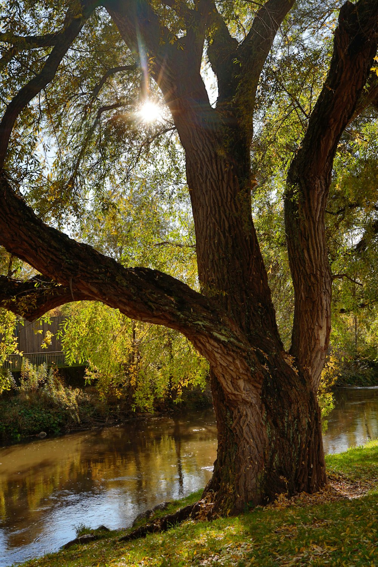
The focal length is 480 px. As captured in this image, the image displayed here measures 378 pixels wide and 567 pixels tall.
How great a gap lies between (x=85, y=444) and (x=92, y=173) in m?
11.9

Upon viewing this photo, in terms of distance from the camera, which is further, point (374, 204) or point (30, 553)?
point (374, 204)

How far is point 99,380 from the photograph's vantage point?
12688 millimetres

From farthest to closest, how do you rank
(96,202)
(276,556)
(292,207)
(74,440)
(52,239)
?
(74,440) > (96,202) > (292,207) > (52,239) > (276,556)

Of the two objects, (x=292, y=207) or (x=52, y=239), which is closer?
(x=52, y=239)

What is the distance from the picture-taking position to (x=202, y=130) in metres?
7.58

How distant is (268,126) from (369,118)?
2388 mm

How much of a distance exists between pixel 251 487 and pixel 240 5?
7.70 meters

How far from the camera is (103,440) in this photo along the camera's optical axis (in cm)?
1808

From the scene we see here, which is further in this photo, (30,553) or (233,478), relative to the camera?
(30,553)

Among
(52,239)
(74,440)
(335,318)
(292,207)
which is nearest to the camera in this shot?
(52,239)

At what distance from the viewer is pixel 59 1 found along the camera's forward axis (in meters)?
6.46

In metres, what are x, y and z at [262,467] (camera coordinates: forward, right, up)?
(6.38, 0.99, -2.46)

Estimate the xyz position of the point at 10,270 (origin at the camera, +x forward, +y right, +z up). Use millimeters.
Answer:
(7680, -2878, 205)

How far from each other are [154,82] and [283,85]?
2.56 m

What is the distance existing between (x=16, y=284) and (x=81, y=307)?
7.27 m

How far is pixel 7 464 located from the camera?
15.4 meters

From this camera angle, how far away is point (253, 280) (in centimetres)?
722

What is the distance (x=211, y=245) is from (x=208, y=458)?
9.39m

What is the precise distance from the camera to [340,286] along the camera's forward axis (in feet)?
38.8

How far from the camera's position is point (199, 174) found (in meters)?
7.57

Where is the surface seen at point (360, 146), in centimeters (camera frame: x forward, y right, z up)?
(930, 335, 269)

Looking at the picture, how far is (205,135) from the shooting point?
7555mm
